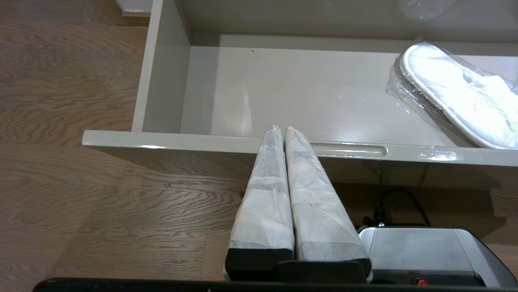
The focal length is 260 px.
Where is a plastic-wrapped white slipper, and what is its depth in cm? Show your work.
Location: (474, 96)
Opposite edges: (446, 116), (484, 74)
Size in pixels = √((484 - 446)² + (116 - 74)²) = 57 px
Physical size ≈ 10.3 cm
Distance = focal length × physical size / size in pixels = 260 × 10.3 / 57 = 47.0 cm
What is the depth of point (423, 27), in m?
0.506
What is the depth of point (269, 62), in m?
0.546
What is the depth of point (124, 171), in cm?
89.4
